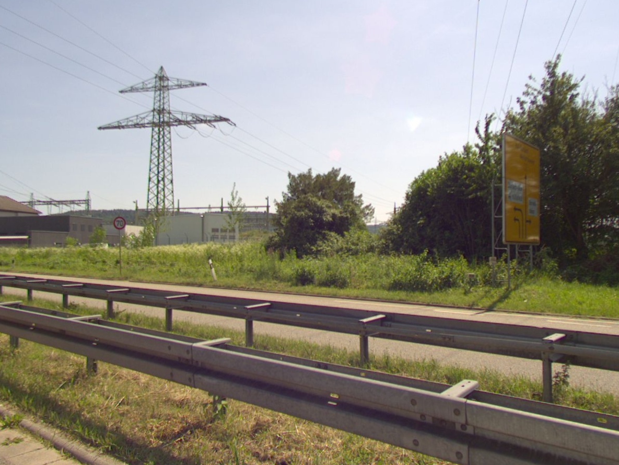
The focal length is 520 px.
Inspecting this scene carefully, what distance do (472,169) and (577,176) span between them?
4.87 m

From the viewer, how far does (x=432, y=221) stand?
27294mm

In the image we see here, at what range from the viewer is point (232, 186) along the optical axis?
37.6 m

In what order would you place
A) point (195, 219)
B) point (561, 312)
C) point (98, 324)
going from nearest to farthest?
point (98, 324)
point (561, 312)
point (195, 219)

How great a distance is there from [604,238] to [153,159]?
179ft

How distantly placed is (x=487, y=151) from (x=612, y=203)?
559cm

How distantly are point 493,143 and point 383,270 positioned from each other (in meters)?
8.17

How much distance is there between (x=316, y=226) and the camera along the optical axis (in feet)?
104

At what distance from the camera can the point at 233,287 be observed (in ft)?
72.2

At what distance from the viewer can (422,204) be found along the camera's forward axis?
2764 centimetres

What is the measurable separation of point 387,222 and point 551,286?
1313 centimetres

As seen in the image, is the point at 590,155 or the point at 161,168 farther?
the point at 161,168

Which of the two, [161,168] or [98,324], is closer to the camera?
[98,324]

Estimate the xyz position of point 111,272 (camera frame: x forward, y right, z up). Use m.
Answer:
(30.25, -11.63, -2.26)

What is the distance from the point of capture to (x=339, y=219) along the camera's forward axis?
31.7 m

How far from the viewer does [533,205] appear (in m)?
18.4

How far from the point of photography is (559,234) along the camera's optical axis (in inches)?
940

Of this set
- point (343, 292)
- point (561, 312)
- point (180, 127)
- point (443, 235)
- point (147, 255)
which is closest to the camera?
point (561, 312)

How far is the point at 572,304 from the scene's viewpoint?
14.7 m

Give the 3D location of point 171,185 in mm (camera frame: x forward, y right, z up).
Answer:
(66531, -17698, 5864)

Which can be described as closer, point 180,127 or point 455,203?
point 455,203

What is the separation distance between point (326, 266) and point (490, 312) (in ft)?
33.6

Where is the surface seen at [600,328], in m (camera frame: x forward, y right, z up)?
(11.43, 6.32, -2.01)
